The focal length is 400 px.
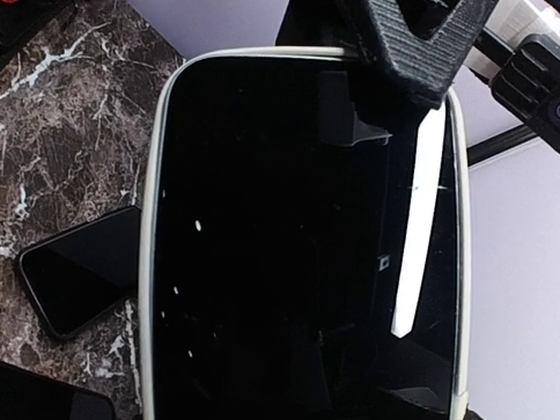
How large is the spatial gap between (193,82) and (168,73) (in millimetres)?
495

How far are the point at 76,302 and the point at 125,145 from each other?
19.5cm

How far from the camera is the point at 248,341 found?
0.270 feet

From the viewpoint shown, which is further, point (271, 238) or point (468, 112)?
point (468, 112)

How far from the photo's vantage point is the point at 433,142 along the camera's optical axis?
8.7 cm

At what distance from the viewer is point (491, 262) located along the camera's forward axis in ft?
2.23

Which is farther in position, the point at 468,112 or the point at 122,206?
the point at 468,112

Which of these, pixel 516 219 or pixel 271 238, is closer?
pixel 271 238

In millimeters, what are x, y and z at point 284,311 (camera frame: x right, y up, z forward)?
(1, -22, 83)

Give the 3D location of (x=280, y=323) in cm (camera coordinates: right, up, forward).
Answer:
(0.0, -2.4, 8.3)

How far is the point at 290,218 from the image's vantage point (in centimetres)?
8.7

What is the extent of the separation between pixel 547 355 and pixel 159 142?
69.2 centimetres

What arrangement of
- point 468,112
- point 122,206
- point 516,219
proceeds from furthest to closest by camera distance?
point 468,112 > point 516,219 > point 122,206

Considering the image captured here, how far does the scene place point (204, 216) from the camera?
87mm

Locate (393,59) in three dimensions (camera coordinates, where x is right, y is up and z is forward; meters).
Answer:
(0.024, 0.032, 0.078)

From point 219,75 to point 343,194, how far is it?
0.04 m

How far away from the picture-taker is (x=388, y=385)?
79mm

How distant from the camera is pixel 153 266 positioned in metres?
0.09

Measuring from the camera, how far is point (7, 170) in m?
0.27

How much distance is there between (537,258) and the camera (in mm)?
626

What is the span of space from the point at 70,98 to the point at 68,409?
0.954 feet

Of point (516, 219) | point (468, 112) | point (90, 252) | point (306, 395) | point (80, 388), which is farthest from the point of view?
point (468, 112)
